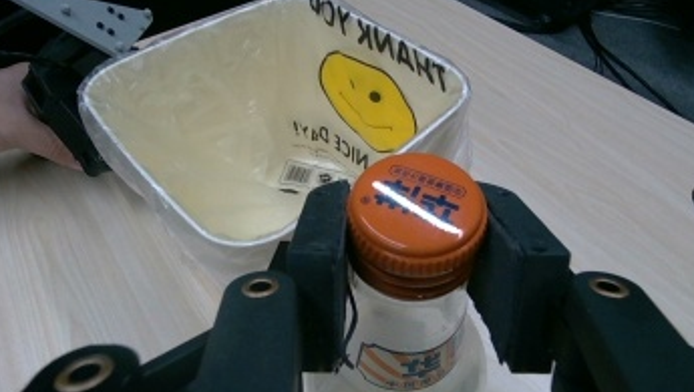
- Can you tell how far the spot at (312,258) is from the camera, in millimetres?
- Roughly 74 millimetres
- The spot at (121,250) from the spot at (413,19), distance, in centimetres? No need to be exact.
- Roughly 42 centimetres
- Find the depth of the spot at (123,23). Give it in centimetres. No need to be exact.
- Roughly 31 centimetres
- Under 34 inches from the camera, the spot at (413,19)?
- Yes
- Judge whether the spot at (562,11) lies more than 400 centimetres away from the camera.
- No
